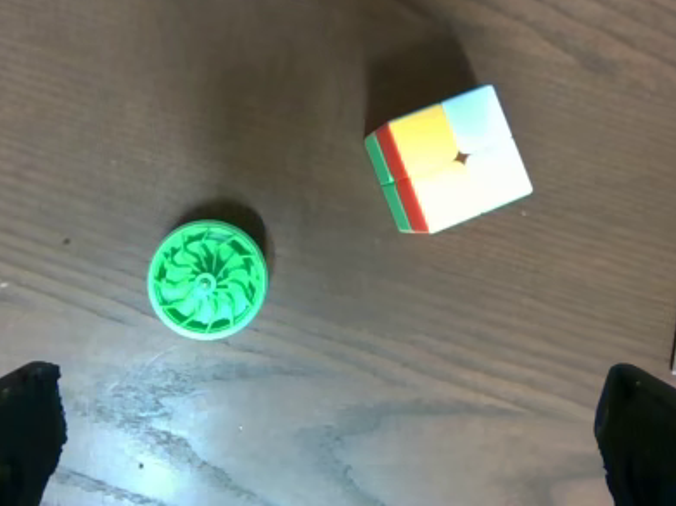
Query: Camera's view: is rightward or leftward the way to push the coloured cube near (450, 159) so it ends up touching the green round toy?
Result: leftward
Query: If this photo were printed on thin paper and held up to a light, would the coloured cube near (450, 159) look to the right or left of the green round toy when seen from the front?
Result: right
